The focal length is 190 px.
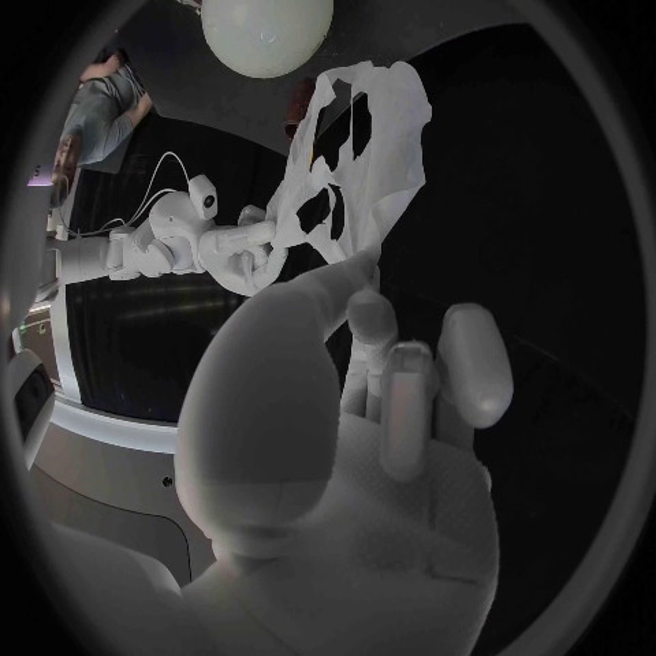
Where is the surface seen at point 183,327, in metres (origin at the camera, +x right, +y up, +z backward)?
(-0.968, 0.005, -1.007)

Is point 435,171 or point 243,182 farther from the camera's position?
point 243,182

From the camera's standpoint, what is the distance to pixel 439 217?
1.297 feet

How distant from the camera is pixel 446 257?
38.2 cm

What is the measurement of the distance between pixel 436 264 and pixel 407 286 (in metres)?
0.092

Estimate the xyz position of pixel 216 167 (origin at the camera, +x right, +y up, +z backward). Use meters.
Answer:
(-0.685, 0.781, -0.838)

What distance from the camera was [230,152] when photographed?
84.5 cm

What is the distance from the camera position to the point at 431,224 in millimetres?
415

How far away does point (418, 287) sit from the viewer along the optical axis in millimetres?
441

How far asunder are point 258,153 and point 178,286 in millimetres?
861

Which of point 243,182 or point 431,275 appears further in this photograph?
point 243,182

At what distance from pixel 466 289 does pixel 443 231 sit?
0.445 ft

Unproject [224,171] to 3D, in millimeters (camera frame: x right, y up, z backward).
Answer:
(-648, 775, -881)

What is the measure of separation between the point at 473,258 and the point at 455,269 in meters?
0.048

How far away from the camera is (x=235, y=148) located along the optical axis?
853 mm

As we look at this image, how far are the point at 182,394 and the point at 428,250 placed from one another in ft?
5.099

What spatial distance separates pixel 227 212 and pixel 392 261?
3.512 feet

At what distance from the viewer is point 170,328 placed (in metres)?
0.974

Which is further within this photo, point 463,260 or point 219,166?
point 219,166

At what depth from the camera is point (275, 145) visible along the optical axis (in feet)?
1.629

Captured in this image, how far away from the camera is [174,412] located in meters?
1.054
